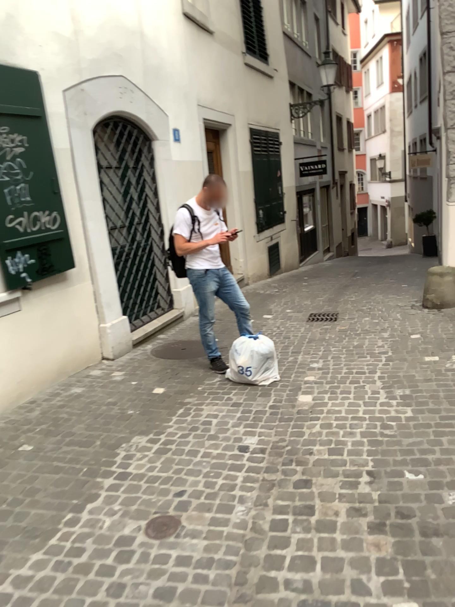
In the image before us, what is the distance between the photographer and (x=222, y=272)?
4.39m

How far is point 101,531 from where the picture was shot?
7.83ft

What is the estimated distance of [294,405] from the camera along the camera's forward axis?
362cm

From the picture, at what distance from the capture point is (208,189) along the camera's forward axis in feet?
14.0

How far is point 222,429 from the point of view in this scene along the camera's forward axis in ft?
11.0

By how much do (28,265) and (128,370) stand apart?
138 cm

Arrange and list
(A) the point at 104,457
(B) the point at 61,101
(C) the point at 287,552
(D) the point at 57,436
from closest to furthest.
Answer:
(C) the point at 287,552 → (A) the point at 104,457 → (D) the point at 57,436 → (B) the point at 61,101

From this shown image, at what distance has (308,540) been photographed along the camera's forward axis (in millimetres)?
2193

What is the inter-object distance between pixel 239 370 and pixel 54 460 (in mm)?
1607

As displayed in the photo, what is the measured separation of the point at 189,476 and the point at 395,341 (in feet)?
8.92

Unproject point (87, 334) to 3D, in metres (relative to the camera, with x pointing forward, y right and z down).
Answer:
(4.90, -1.37, 0.32)

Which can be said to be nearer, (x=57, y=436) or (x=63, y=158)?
(x=57, y=436)

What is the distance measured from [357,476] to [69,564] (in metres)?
1.45

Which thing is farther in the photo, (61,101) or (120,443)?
(61,101)

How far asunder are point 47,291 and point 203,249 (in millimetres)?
1394

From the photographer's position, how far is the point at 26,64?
4121 mm

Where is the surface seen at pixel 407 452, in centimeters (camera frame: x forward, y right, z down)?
(277, 99, 83)

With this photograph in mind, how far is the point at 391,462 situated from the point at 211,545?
1.08 m

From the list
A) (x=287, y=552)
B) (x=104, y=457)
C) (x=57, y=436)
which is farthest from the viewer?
(x=57, y=436)

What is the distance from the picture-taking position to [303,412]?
3.47m

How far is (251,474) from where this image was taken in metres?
2.76

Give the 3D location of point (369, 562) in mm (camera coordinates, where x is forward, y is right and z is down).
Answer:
(2016, 567, 1044)
